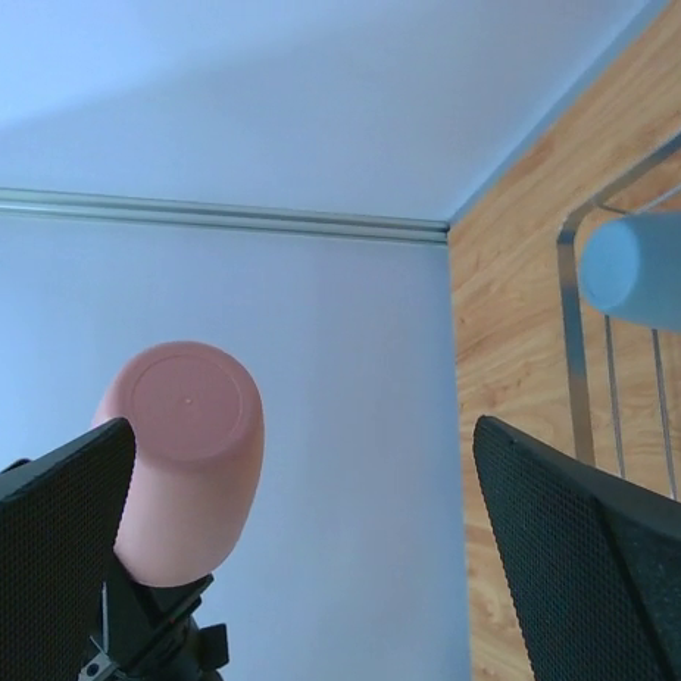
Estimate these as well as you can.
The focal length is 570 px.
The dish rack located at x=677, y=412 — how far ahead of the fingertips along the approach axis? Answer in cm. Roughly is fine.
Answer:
Roughly 16 cm.
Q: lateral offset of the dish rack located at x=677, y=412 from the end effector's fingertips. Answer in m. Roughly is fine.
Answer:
About 0.28 m to the right.
